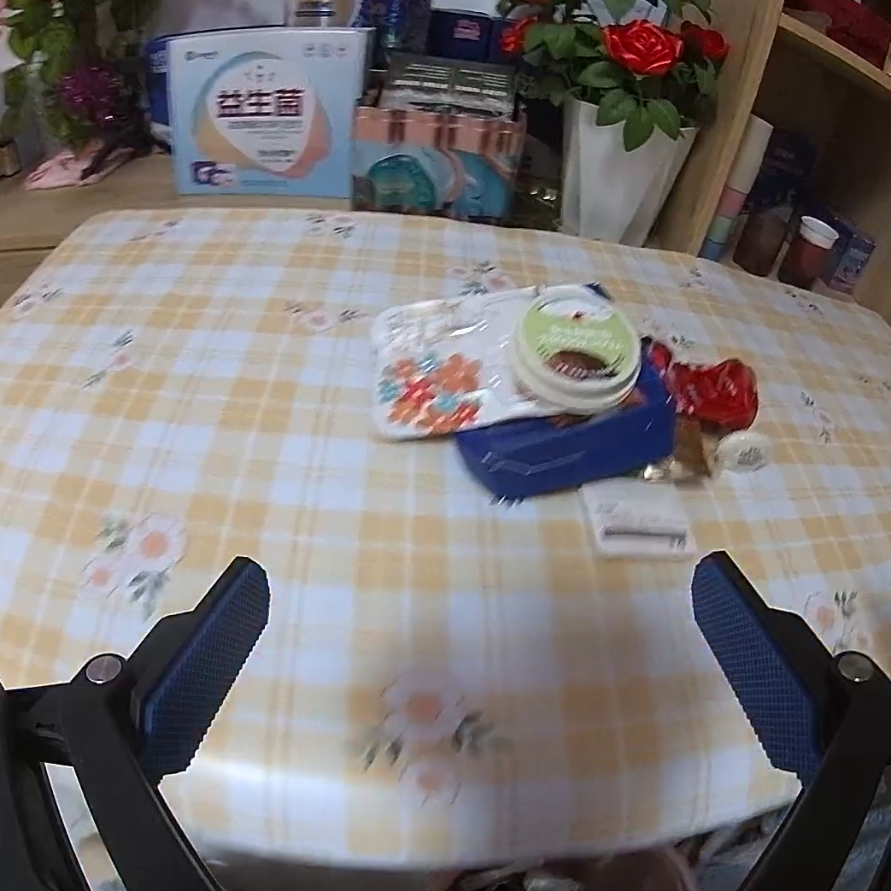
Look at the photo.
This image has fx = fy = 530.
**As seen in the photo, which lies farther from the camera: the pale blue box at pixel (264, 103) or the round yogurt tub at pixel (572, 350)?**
Looks like the pale blue box.

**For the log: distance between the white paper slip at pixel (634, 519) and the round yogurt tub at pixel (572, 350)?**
They're about 11.0 centimeters apart.

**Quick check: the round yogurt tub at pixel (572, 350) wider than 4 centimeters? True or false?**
True

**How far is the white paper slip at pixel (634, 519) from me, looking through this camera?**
I'd estimate 30.1 centimeters.

